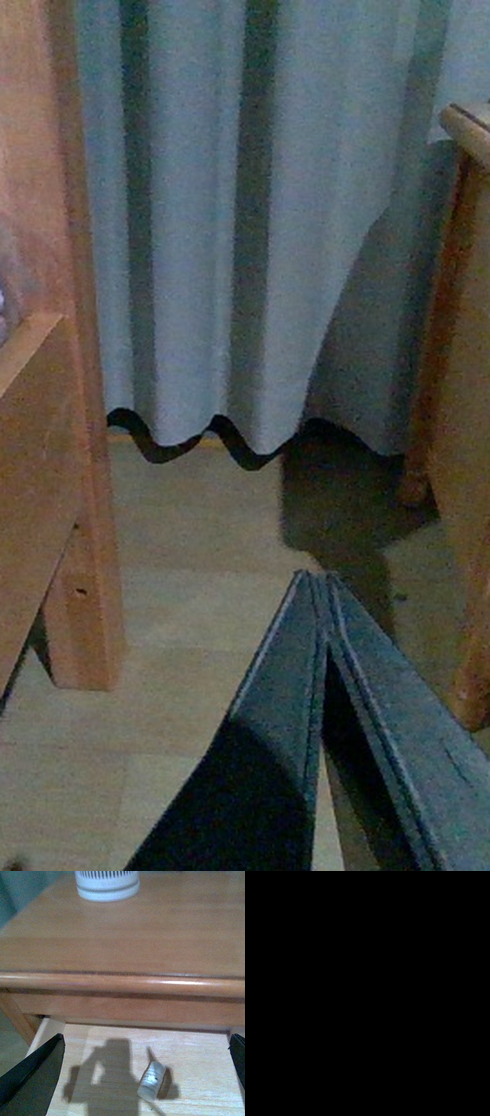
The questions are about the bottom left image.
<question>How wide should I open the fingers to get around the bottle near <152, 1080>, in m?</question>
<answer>0.032 m</answer>
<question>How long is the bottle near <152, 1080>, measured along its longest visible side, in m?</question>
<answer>0.061 m</answer>
